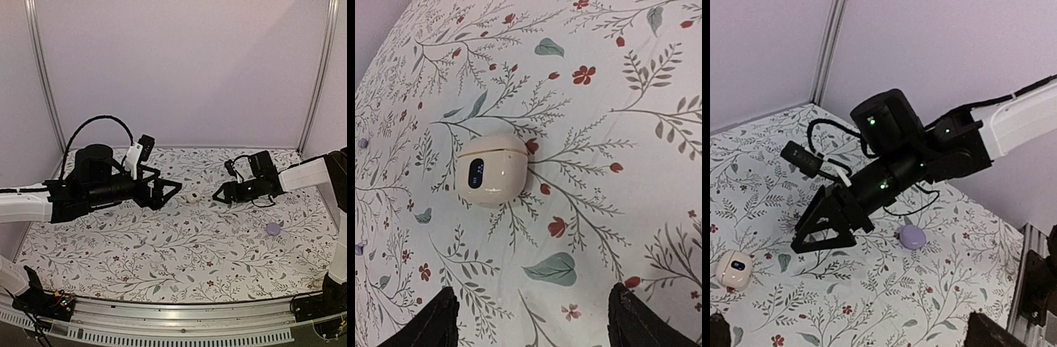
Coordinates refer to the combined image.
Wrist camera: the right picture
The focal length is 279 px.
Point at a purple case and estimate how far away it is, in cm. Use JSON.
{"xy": [912, 236], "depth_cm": 47.4}
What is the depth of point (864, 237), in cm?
46.6
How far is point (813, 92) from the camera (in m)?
0.843
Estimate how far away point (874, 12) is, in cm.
64.3
